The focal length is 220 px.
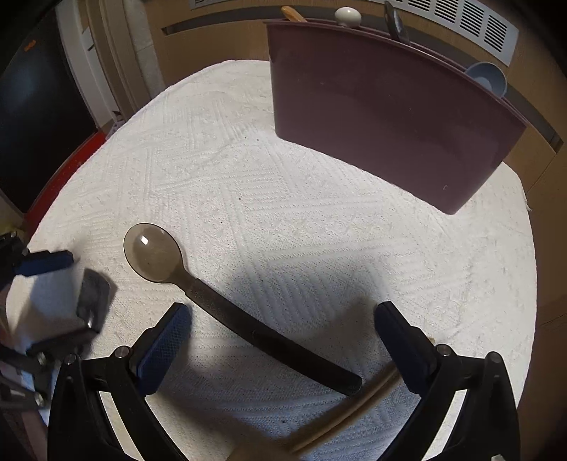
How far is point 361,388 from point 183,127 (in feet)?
0.87

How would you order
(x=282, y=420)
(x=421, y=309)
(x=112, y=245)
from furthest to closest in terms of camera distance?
(x=112, y=245) > (x=421, y=309) > (x=282, y=420)

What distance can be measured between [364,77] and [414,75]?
0.103 ft

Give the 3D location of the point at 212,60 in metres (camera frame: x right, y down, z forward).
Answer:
(-0.158, -0.412, 0.352)

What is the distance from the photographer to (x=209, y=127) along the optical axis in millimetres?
190

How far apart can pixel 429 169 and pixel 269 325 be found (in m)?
0.14

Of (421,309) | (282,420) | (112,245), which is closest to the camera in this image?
(282,420)

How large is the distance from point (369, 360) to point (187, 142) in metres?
0.22

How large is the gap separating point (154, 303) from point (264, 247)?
76 millimetres

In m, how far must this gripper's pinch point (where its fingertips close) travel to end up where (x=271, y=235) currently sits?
0.04

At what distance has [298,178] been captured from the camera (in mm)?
153

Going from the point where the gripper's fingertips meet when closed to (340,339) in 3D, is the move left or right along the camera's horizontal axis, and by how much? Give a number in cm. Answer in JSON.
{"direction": "right", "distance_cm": 2.9}

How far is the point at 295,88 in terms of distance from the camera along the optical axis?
5.00 inches

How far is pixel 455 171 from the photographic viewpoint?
108 mm

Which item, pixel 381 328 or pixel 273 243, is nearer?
pixel 381 328

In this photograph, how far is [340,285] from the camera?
0.12 meters

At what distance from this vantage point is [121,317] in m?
0.10

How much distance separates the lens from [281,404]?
0.285 ft

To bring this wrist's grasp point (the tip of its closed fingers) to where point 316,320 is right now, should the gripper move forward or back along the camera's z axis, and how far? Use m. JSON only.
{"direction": "back", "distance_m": 0.021}

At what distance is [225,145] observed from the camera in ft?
0.57

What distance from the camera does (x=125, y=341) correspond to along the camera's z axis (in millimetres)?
99

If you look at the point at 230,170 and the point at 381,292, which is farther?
the point at 230,170

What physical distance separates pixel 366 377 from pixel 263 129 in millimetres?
205

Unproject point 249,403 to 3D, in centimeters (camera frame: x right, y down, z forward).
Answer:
(-1.6, 8.2, 8.7)

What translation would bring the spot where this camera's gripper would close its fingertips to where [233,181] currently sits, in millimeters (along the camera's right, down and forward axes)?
(-37, -80, 24)

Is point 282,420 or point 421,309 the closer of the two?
point 282,420

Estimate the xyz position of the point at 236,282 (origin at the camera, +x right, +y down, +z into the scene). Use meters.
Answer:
(-0.025, 0.023, 0.118)
